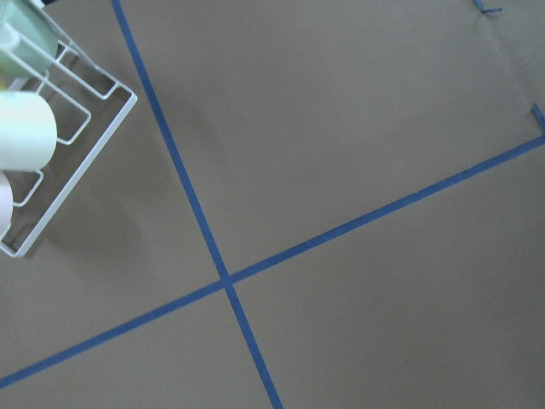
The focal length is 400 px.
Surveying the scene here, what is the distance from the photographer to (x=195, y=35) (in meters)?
0.478

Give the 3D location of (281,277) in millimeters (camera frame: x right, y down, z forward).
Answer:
(9, 78, 437)

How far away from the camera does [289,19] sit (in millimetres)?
476

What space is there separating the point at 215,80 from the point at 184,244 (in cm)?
19.7

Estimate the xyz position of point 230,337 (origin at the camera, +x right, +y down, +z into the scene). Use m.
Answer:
(-0.046, 0.142, 0.431)

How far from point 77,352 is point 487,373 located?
442mm

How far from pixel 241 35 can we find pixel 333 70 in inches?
4.66

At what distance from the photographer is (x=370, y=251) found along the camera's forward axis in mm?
437

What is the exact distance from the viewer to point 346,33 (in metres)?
0.471

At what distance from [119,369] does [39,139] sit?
252mm

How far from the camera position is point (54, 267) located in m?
0.448

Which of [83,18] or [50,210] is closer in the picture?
[50,210]

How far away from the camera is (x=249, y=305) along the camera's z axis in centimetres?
43.4

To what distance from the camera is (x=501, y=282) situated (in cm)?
42.8

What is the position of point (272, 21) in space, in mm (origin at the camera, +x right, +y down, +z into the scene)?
(0, -223, 477)

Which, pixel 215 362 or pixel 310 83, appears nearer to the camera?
pixel 215 362

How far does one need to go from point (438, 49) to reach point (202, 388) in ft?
1.533

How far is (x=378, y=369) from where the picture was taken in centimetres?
42.1

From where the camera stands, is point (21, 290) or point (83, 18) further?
point (83, 18)

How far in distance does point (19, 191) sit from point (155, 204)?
0.524 feet

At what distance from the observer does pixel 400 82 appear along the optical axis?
1.514 feet
